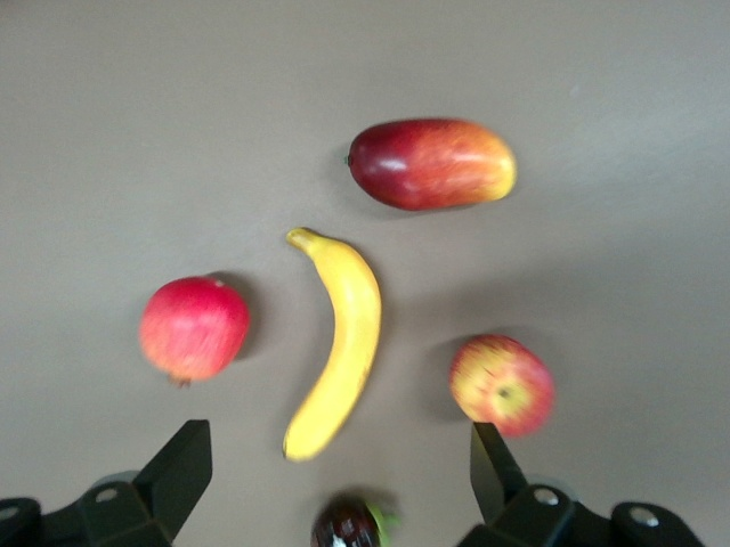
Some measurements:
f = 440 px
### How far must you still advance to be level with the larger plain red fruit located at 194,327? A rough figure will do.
149 mm

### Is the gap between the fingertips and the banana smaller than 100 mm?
no

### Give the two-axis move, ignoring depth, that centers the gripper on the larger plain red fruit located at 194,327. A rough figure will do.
113 mm to the left, then 14 mm up

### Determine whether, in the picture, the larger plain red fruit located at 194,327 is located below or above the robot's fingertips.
above

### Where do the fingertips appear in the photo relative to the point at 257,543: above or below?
above

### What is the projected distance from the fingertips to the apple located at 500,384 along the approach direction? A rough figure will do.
147 mm

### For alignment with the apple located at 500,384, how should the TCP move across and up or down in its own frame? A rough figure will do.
103 mm to the right, then 26 mm down

